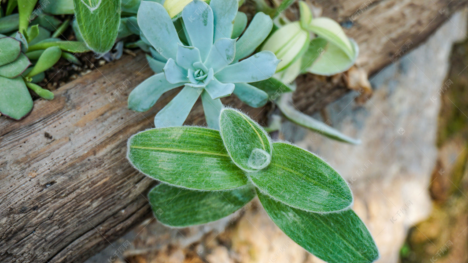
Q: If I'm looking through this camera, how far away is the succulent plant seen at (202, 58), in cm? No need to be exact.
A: 20
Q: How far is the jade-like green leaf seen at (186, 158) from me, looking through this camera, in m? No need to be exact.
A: 0.19
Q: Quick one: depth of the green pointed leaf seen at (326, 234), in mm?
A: 199
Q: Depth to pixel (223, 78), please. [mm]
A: 198
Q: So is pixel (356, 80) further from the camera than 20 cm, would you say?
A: yes
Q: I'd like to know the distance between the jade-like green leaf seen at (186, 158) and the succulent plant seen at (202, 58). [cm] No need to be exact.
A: 5
